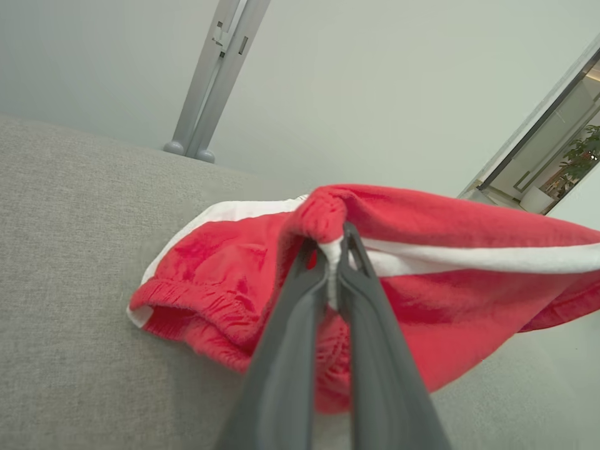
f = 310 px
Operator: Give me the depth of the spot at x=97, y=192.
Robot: Close to 10.9 inches.
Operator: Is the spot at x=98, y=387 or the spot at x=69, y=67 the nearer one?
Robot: The spot at x=98, y=387, it seems.
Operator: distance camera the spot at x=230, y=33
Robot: Somewhere near 22.4 inches.
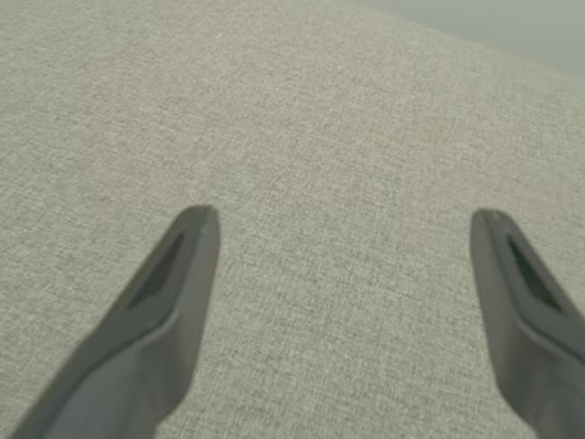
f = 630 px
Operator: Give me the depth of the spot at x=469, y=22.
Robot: Close to 28.5 inches.
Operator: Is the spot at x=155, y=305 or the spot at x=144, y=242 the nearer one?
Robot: The spot at x=155, y=305, it seems.
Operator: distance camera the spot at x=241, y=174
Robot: Somewhere near 10.7 inches.
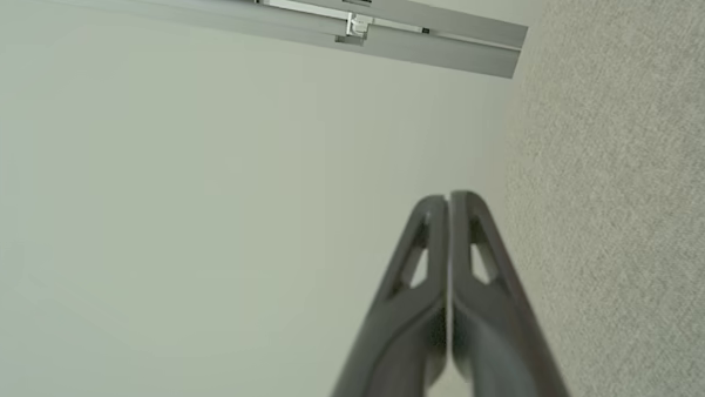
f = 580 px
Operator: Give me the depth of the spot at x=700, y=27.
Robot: Close to 7.8 inches.
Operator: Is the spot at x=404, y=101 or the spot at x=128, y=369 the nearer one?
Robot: The spot at x=404, y=101, it seems.
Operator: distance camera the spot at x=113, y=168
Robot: Somewhere near 33.5 inches.
